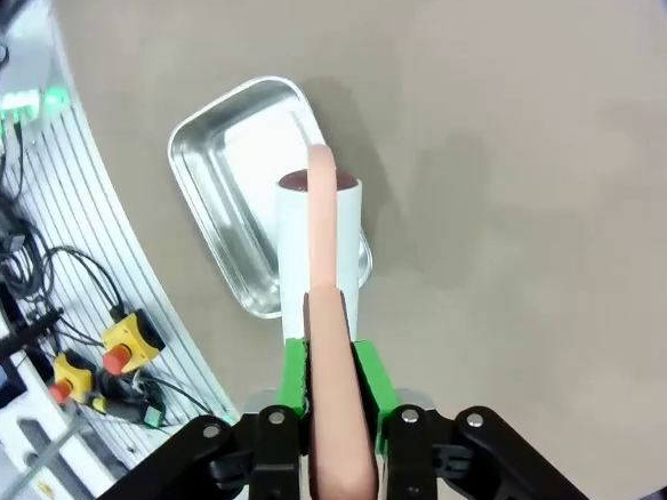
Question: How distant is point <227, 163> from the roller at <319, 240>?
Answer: I get 230 mm.

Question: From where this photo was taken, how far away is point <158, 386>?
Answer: Maybe 681 mm.

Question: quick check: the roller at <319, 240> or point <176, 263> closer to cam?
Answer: Going with the roller at <319, 240>.

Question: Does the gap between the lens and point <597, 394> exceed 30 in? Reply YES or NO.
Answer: NO

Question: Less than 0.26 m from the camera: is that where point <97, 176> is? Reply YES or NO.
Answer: NO

